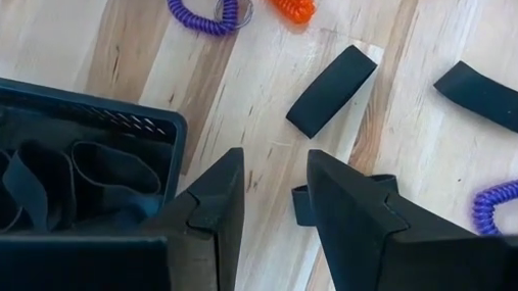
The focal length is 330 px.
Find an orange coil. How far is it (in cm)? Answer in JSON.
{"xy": [294, 4], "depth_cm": 19.4}
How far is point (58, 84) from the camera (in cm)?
21.0
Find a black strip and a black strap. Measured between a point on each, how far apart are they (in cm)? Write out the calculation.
Black strip: pixel (478, 93), depth: about 17.8 cm
Black strap: pixel (344, 76), depth: about 19.0 cm
Offset in the image plane: about 7.0 cm
Depth offset = 19.0 - 17.8 = 1.2 cm
Distance = sqrt(offset in the image plane^2 + depth offset^2) = sqrt(7.0^2 + 1.2^2) = 7.1 cm
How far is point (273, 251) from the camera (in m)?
0.19
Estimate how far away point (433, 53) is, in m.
0.20
